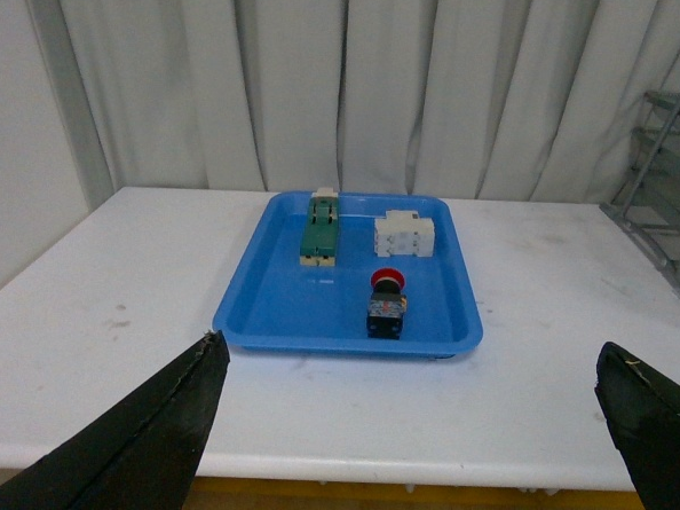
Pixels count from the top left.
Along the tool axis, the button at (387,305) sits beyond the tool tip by 29 cm.
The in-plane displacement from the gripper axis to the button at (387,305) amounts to 2 cm right and 22 cm down.
